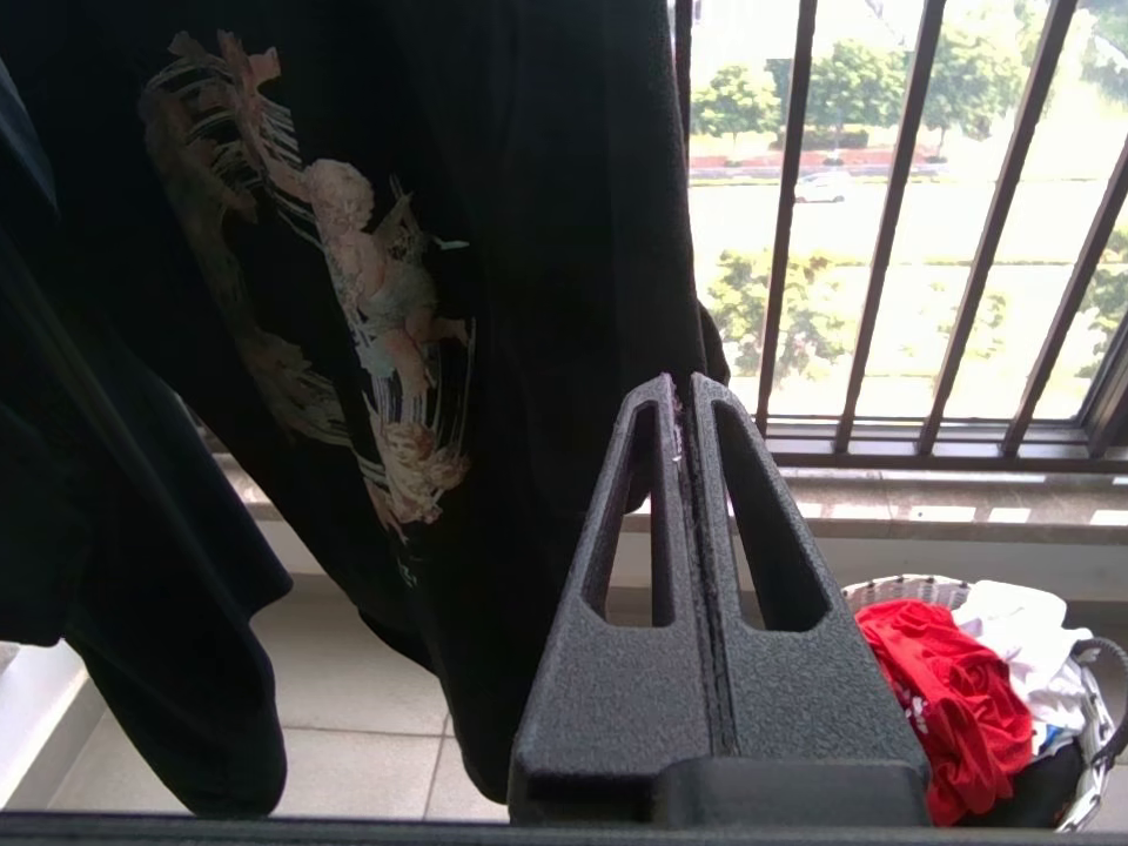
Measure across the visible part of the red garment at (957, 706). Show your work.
Real size ≈ 23.6 cm
Opposite edges: (918, 601), (994, 803)
Apparent size = √((994 − 918)² + (803 − 601)²) = 216 px
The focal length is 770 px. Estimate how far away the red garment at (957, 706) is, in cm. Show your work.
Depth = focal length × real size / apparent size = 770 × 23.6 / 216 = 84.1 cm
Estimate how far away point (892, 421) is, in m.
1.180
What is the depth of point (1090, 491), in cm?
114.4
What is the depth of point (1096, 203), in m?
0.903
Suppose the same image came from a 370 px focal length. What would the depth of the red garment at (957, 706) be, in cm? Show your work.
Depth = focal length × real size / apparent size = 370 × 23.6 / 216 = 40.4 cm
